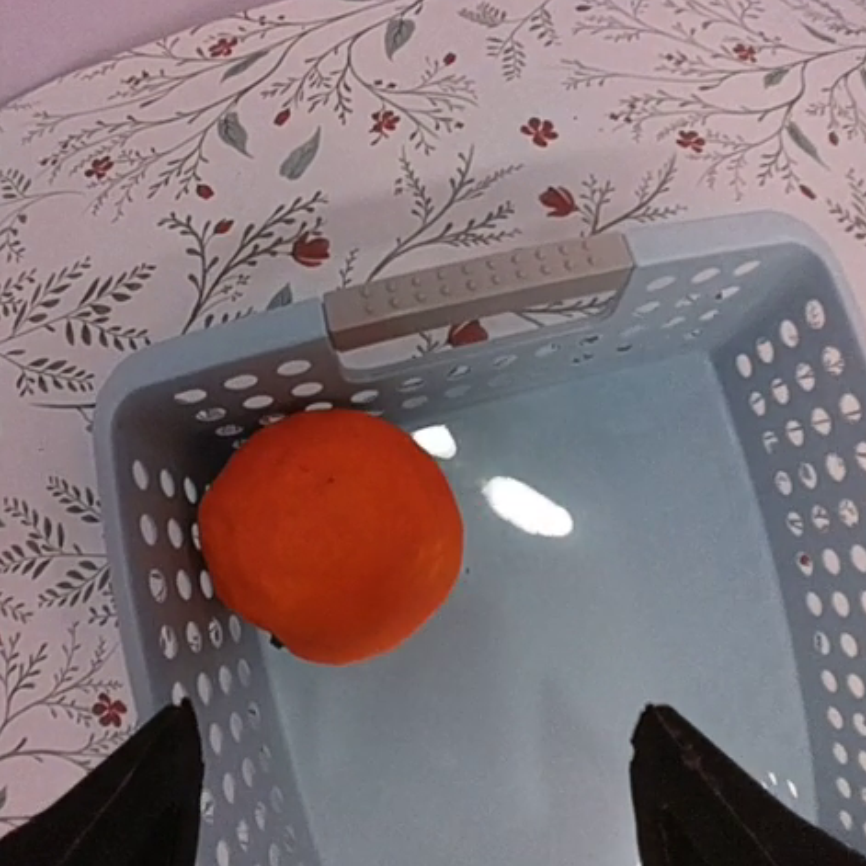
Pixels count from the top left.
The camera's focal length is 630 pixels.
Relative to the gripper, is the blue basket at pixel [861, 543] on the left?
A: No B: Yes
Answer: A
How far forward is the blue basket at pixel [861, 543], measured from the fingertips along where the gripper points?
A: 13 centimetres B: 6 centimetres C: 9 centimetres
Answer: B
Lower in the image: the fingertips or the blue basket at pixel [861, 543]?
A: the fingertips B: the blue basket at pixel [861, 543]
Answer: A
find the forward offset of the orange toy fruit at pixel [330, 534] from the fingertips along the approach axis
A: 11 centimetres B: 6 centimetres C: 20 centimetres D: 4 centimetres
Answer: B
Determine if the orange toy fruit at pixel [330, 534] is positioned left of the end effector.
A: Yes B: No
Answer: A
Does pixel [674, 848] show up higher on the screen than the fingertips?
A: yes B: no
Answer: B
